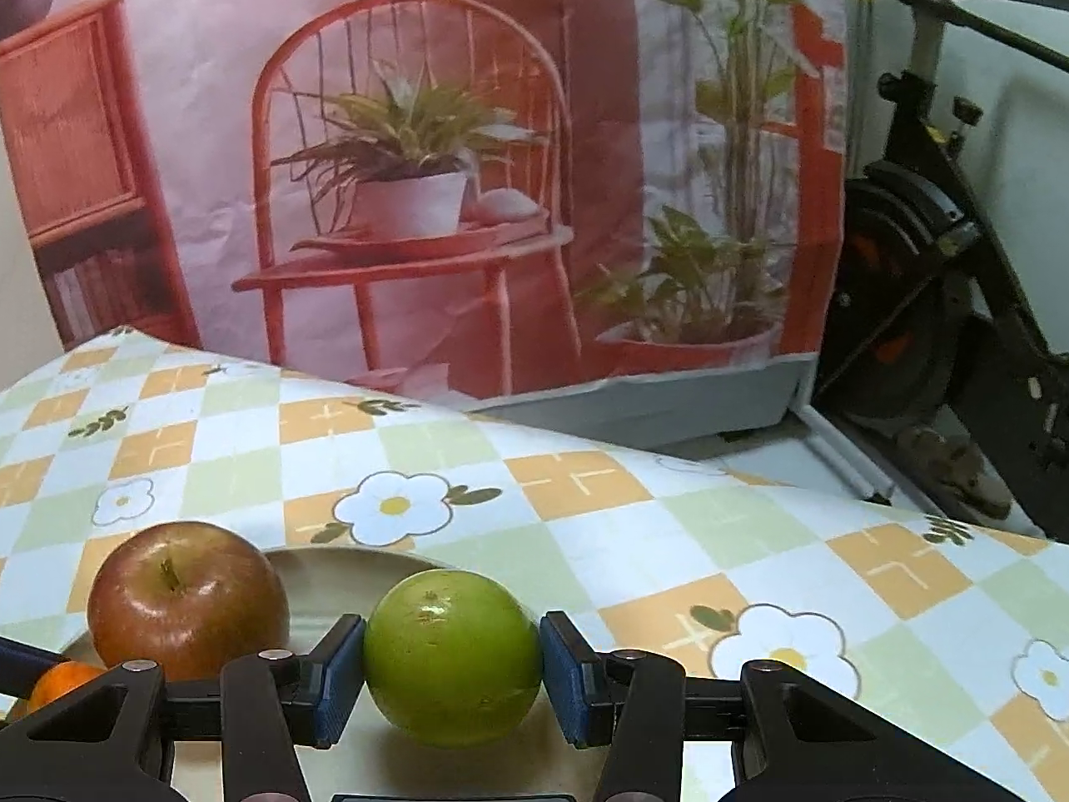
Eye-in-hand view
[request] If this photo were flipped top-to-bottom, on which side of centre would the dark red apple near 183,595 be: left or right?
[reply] Left.
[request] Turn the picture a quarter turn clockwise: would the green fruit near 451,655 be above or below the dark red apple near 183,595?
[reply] Below.
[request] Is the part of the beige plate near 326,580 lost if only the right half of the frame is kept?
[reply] Yes.
